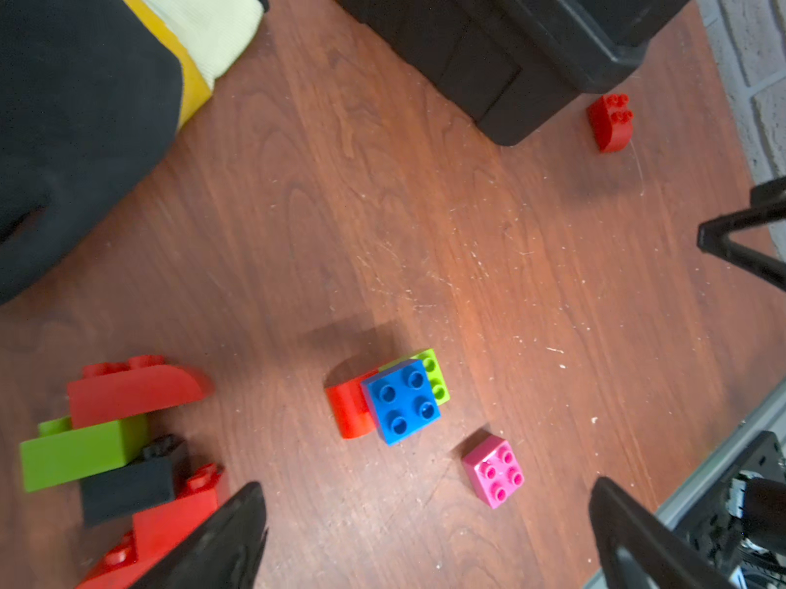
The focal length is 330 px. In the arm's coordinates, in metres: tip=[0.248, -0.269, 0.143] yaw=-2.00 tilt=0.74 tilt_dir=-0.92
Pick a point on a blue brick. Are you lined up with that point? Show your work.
Blue brick: at (399, 399)
Where the gripper would land if lowered straight down: (355, 424)
Gap right in the image ≈ 0.014 m
Gap up in the image ≈ 0.016 m
Image right, in the arm's axes = (cos(yaw), sin(yaw)) = (cos(-2.00), sin(-2.00)) = (-0.416, -0.909)
Image up, in the arm's axes = (-sin(yaw), cos(yaw)) = (0.909, -0.416)
Move = gap right × image right + gap up × image up = 0.014 × (-0.416, -0.909) + 0.016 × (0.909, -0.416) = (0.009, -0.019) m
New position = tip + move = (0.248, -0.269) + (0.009, -0.019) = (0.257, -0.288) m
Distance to move = √(0.009² + (-0.019)²) = 0.021 m
Lined up (within 0.02 m)? 0.021 ≥ 0.02, so no
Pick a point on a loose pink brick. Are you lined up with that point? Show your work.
Loose pink brick: at (495, 474)
Where the gripper would land if lowered straight down: (355, 424)
Gap right in the image ≈ 0.095 m
Gap up in the image ≈ -0.037 m
Image right, in the arm's axes = (cos(yaw), sin(yaw)) = (cos(-2.00), sin(-2.00)) = (-0.416, -0.909)
Image up, in the arm's axes = (-sin(yaw), cos(yaw)) = (0.909, -0.416)
Move = gap right × image right + gap up × image up = 0.095 × (-0.416, -0.909) + (-0.037) × (0.909, -0.416) = (-0.073, -0.071) m
New position = tip + move = (0.248, -0.269) + (-0.073, -0.071) = (0.175, -0.340) m
Distance to move = √((-0.073)² + (-0.071)²) = 0.102 m
Lined up (within 0.02 m)? 0.102 ≥ 0.02, so no
